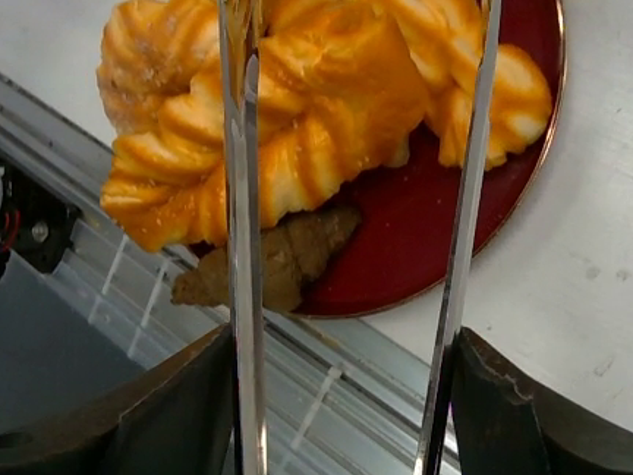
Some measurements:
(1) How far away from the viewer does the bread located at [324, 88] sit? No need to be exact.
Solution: 0.29 m
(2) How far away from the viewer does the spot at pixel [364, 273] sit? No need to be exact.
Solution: 0.38 m
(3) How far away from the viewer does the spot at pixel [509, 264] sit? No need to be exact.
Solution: 0.34 m
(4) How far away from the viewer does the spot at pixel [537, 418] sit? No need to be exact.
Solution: 0.08 m
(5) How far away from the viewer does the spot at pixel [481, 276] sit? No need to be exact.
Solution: 0.34 m
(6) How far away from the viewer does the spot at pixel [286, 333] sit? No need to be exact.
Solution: 0.42 m
